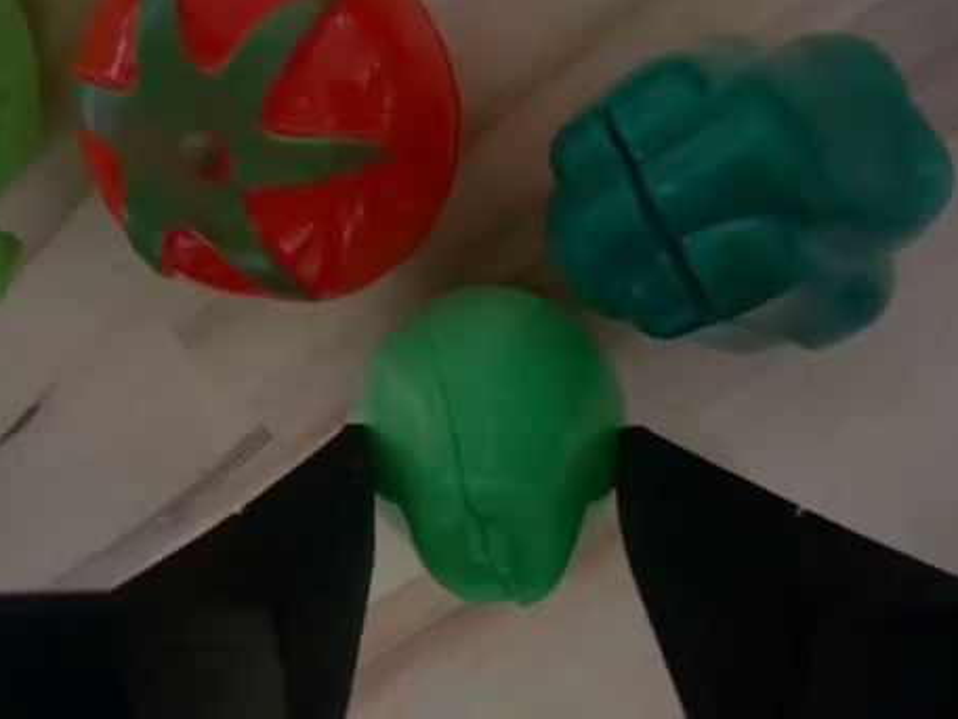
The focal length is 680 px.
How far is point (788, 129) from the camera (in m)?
0.07
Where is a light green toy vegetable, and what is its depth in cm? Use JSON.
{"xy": [492, 469], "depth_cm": 9.9}
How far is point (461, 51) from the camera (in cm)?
11.8
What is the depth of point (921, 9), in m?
0.11
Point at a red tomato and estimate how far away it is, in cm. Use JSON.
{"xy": [263, 122], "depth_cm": 8.0}
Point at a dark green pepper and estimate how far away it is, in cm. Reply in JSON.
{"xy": [736, 196], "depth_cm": 7.1}
